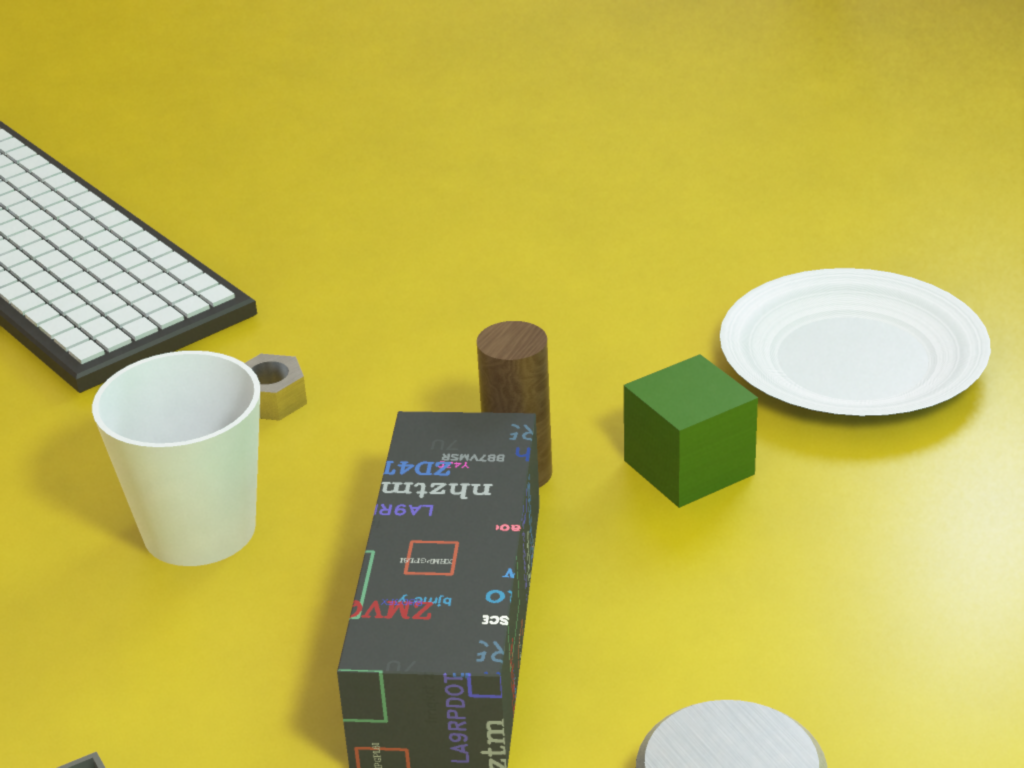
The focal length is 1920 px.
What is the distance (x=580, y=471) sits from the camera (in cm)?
108.9

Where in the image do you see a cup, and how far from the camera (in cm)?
[190, 478], 99.0 cm

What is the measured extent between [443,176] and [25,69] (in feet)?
1.33

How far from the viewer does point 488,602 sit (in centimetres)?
90.3

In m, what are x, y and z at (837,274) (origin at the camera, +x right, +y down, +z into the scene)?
(0.206, -0.069, 1.218)

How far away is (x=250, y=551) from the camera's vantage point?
1.04m

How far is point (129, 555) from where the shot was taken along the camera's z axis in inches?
41.11

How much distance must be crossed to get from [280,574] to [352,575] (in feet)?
0.13

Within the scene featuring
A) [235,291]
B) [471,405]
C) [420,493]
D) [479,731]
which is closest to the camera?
[479,731]

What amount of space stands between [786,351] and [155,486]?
15.79 inches

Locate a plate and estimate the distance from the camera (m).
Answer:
[855, 341], 1.178 m

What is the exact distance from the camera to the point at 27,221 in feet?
4.33

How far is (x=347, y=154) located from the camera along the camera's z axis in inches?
55.81

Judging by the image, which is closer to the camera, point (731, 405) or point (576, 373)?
point (731, 405)

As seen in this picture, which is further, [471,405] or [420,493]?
[471,405]

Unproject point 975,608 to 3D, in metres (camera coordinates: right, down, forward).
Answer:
(0.236, 0.114, 0.980)

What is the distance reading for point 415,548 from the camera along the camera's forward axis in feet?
3.08

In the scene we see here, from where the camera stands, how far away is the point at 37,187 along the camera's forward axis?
1360 mm

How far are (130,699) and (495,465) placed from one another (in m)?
0.22
